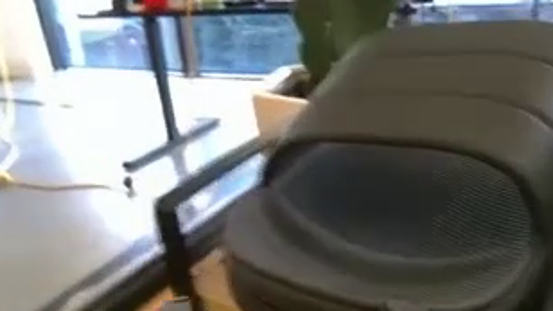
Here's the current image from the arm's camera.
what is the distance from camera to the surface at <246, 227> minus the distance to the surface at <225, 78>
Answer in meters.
-3.79 m
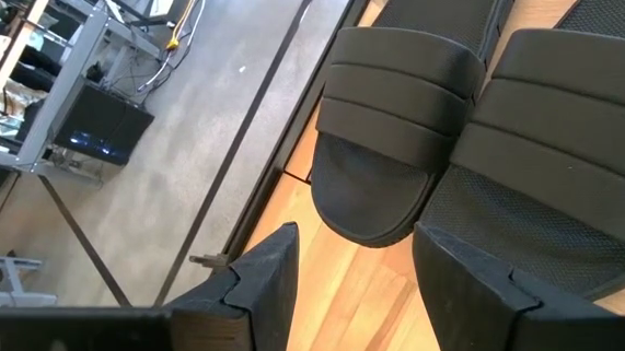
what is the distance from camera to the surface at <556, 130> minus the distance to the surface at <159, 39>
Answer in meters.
-2.79 m
